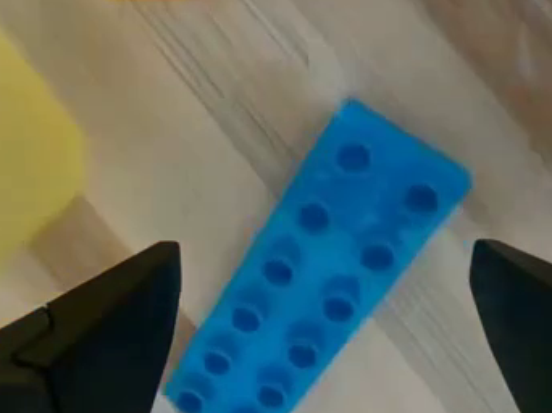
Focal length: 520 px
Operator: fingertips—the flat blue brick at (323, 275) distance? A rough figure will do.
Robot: about 1 centimeter
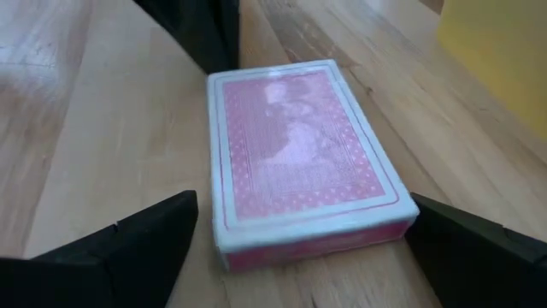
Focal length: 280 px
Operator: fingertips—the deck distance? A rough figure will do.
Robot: about 2 centimeters
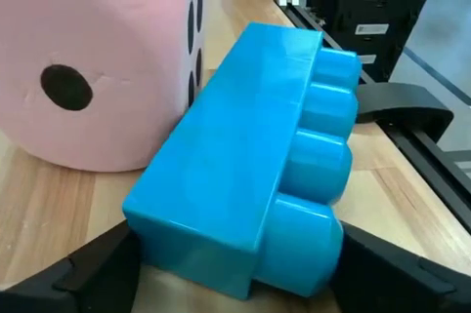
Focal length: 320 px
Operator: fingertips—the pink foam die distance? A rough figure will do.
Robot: about 7 centimeters
